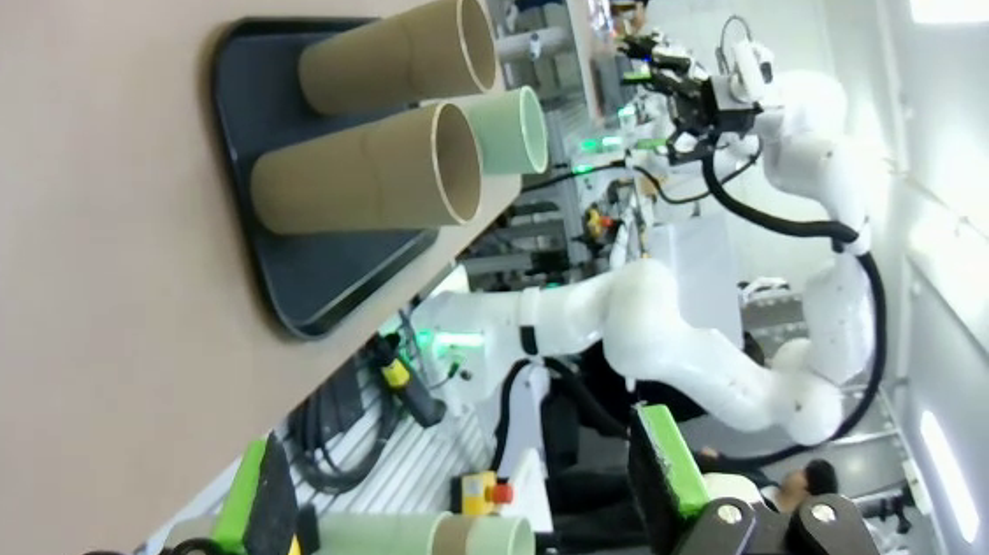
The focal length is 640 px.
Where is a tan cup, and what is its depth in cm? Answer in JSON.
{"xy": [429, 51], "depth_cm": 48.2}
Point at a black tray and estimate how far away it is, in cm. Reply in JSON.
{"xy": [315, 276], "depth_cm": 53.3}
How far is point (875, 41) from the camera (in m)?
3.363
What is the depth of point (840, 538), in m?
0.075
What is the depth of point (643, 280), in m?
0.920
